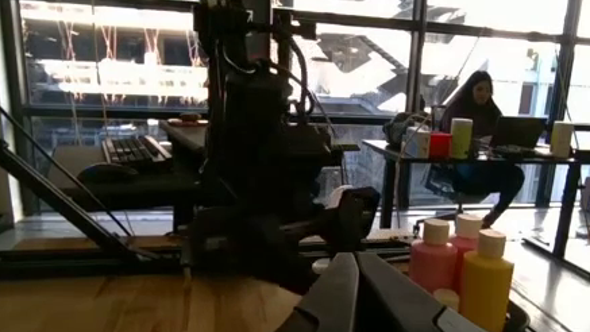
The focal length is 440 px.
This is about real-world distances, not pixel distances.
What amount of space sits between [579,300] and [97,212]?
2.671 metres

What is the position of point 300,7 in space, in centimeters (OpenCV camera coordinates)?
(4.9, -124.4, 351.7)

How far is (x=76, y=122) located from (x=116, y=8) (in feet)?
2.982

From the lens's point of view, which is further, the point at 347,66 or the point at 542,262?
the point at 347,66

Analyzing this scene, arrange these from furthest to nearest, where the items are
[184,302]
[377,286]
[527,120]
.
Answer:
[527,120]
[184,302]
[377,286]

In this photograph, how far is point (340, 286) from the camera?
82mm

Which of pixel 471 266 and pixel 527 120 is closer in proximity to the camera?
pixel 471 266

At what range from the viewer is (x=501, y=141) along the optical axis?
262.8 cm

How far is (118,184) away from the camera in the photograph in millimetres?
1005

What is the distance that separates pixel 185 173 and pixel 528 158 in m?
2.130

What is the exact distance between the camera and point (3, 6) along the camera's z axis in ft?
10.754

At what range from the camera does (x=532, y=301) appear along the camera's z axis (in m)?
2.402

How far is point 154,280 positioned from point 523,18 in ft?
13.297

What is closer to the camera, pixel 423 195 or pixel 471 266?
pixel 471 266

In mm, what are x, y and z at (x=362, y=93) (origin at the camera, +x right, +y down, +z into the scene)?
(569, -599, 3671)

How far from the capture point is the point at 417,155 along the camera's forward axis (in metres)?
2.379

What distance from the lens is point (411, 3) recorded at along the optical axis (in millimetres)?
3600

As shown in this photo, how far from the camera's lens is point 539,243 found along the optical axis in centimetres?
320.2

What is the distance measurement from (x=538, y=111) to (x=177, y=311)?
13.707 feet

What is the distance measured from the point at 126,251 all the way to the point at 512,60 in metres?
3.956

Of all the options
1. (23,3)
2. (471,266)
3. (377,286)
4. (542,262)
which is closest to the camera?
(377,286)

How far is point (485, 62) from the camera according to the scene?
3.773m

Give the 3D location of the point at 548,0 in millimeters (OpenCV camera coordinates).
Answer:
(2217, -1443, 3752)
